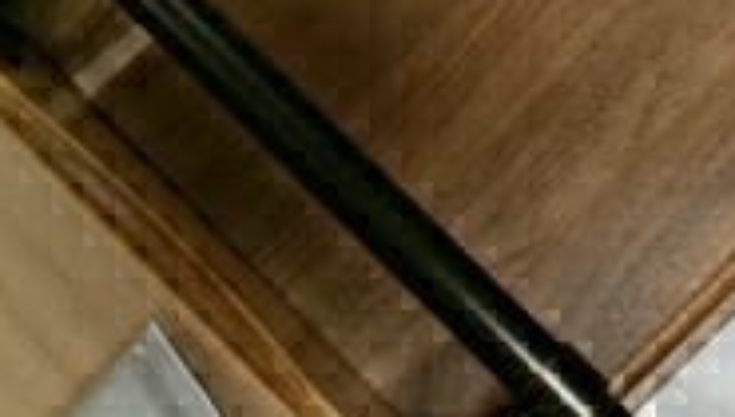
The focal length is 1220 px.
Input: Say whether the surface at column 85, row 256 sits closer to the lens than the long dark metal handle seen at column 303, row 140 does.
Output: No.
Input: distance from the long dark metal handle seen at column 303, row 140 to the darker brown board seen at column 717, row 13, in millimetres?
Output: ~168 mm.
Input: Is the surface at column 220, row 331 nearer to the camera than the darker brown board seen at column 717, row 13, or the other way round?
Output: The surface at column 220, row 331.
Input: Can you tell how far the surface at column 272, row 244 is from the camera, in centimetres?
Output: ~46 cm.
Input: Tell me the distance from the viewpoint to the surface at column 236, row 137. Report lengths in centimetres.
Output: ~46 cm.
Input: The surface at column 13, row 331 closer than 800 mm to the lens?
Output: Yes.
